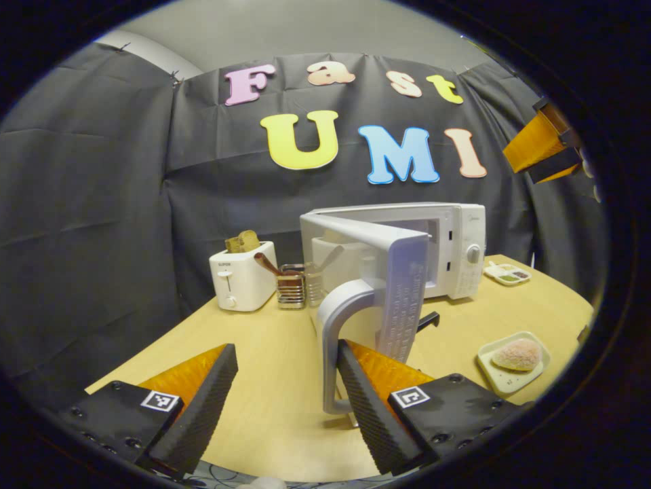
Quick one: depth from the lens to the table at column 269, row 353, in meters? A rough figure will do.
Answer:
around 0.36 m
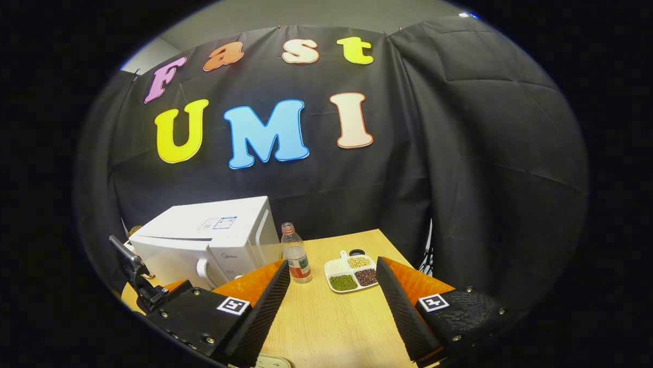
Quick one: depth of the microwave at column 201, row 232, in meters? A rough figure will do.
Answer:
around 0.29 m
